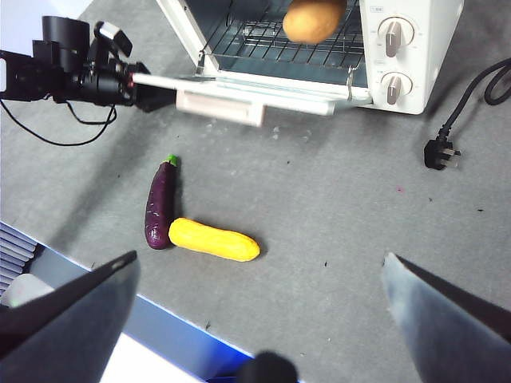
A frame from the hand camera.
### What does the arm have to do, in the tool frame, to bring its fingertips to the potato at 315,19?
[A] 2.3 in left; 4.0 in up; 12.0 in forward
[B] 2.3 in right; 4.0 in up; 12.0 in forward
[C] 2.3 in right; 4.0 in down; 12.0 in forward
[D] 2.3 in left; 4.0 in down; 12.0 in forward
B

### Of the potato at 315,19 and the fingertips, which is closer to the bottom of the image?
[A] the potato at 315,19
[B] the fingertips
B

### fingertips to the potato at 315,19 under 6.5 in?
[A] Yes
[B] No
B

